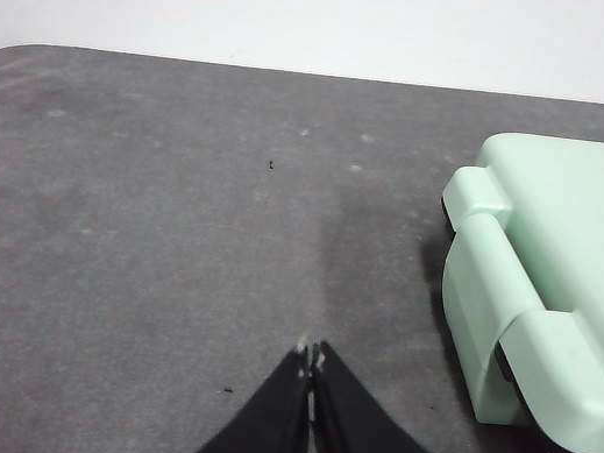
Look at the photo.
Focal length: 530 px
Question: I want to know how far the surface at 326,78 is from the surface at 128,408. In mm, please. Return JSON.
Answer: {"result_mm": 533}

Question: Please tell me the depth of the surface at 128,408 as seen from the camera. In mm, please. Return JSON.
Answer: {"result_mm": 242}

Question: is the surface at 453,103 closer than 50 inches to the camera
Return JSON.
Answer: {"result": true}

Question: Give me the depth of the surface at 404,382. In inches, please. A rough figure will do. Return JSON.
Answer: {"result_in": 11}

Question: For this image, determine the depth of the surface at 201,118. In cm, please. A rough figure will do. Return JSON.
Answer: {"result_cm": 53}

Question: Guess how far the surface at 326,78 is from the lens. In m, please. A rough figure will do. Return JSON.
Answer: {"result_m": 0.69}

